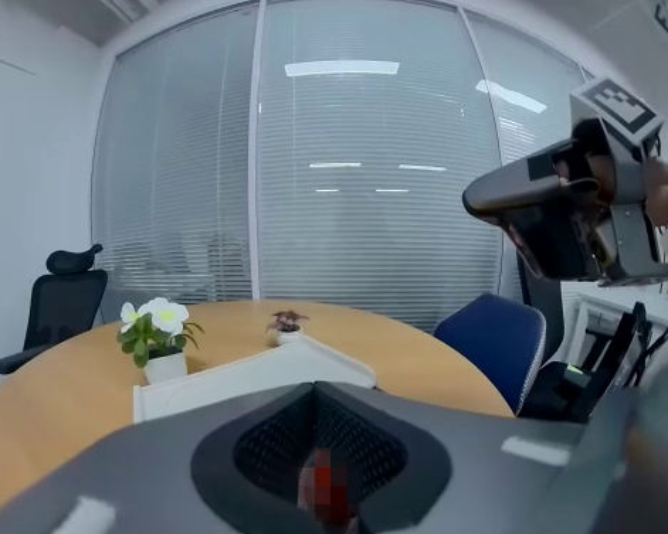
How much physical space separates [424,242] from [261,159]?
0.766 metres

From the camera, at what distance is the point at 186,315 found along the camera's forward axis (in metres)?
0.275

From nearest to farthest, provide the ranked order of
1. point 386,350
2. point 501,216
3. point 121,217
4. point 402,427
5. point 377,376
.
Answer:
point 402,427 < point 501,216 < point 377,376 < point 386,350 < point 121,217

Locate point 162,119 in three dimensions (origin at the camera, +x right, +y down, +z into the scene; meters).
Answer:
(-0.843, -0.768, 0.772)

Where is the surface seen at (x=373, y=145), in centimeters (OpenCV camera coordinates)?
(16.9, -50.6, 82.6)

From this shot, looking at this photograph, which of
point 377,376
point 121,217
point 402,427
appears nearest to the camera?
point 402,427

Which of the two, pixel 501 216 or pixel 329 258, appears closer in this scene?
pixel 501 216

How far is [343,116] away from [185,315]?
3.042ft

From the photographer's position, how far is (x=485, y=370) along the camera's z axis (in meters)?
0.529

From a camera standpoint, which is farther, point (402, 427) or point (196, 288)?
point (196, 288)

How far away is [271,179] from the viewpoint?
83.2 cm

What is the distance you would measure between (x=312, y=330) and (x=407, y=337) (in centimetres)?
24.8

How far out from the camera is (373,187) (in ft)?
2.776

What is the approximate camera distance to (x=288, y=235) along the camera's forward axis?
0.860 m

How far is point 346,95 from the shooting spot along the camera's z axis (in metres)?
0.797

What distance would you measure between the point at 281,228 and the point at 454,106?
972 mm

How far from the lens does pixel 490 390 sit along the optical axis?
28.3 centimetres

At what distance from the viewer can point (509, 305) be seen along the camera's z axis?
580 millimetres

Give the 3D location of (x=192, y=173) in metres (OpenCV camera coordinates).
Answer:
(-0.632, -0.436, 0.816)

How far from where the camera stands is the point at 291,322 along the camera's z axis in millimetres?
451

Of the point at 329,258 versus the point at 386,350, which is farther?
the point at 329,258

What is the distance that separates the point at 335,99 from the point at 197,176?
688 millimetres

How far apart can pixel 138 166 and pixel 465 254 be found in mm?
1643
